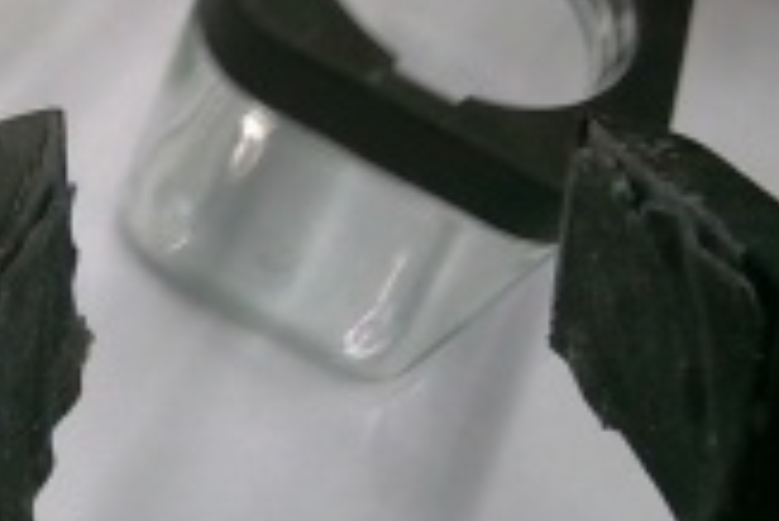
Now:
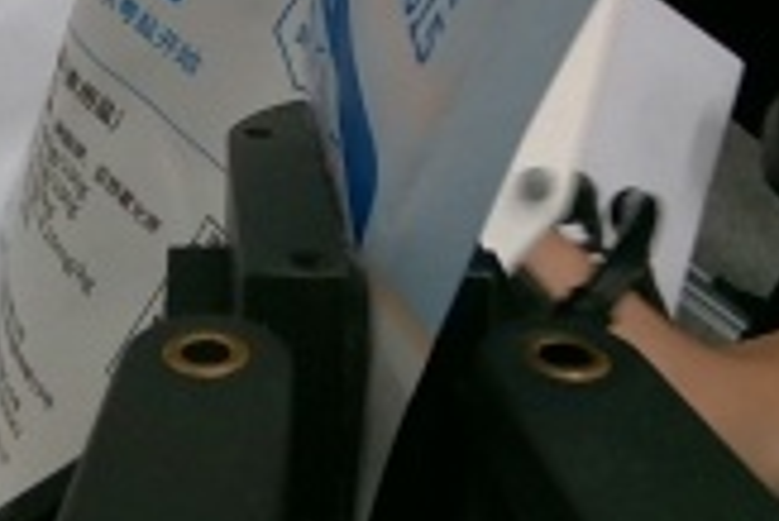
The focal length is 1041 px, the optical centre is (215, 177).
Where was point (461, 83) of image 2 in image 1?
moved
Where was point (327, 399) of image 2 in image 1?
on the gripper
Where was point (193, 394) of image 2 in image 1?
on the gripper
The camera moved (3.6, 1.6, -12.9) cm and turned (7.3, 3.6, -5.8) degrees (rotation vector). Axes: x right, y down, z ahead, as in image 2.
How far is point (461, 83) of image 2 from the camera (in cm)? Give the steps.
In image 1: it moved, so can't triangulate
Depth ≈ 7.8 cm
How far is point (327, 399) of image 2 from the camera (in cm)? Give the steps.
In image 1: it moves with the camera, so can't triangulate
Depth ≈ 8.3 cm
